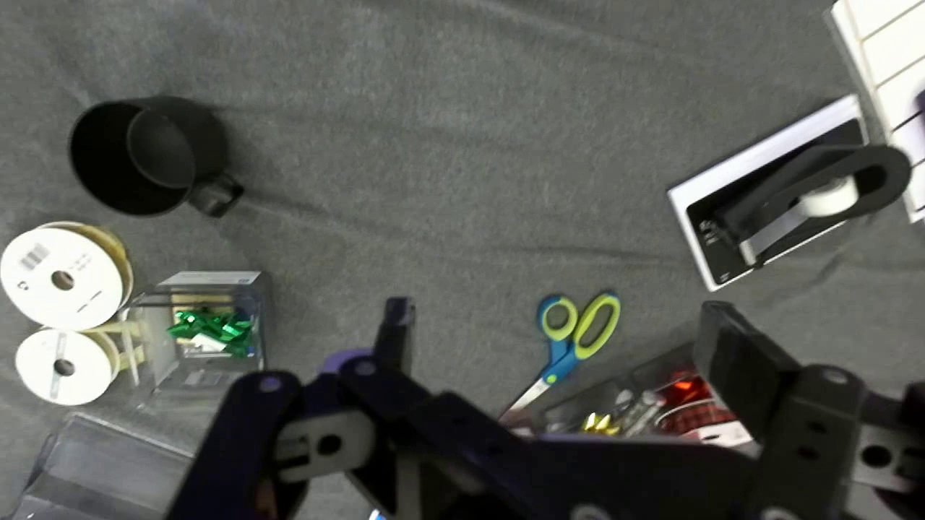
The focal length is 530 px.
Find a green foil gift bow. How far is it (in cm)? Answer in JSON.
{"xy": [226, 329], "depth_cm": 43.2}
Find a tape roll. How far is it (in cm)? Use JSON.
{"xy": [66, 369], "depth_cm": 51.6}
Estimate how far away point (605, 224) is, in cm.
53.7
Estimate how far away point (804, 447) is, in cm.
8.6
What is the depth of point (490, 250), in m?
0.533
